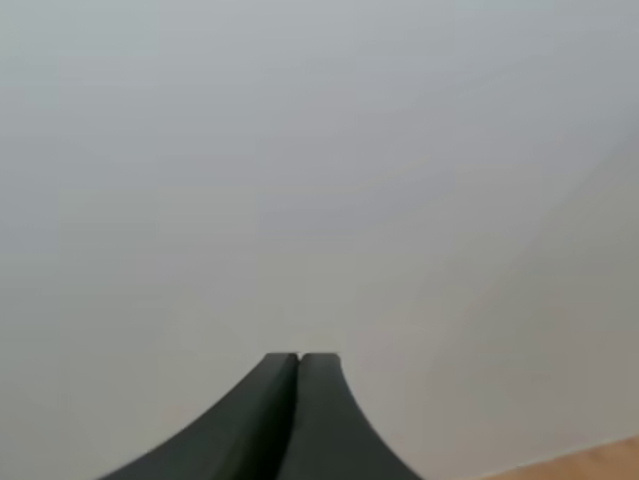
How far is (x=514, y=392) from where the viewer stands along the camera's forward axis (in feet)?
1.781

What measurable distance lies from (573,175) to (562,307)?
0.118 m

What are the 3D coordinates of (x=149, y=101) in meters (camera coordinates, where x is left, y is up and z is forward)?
(0.125, 0.103, 0.454)

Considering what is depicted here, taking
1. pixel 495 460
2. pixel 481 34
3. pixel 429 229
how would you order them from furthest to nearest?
pixel 495 460 > pixel 429 229 > pixel 481 34

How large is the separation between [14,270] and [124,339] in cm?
10.1

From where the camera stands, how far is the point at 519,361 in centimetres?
53.4

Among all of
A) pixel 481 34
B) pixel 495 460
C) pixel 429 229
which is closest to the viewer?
pixel 481 34

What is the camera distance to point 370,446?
0.265 ft

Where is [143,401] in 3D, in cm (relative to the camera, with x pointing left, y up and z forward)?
(15.3, -14.1, 54.0)

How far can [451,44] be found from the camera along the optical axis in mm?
451

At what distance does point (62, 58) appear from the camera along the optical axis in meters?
0.438

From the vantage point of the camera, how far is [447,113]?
46.9cm

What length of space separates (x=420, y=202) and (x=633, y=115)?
0.190 meters

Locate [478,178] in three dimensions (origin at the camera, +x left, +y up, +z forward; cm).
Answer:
(-13.1, 5.0, 48.7)

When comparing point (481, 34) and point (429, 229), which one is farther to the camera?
point (429, 229)

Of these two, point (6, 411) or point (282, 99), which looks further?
point (6, 411)

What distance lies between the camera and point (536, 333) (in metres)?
0.526

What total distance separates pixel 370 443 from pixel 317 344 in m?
0.449

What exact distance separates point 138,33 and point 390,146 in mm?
204

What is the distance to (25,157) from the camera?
1.517 ft

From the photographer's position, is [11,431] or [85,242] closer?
[85,242]

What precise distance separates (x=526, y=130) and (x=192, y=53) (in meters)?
0.266

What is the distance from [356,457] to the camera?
77 mm
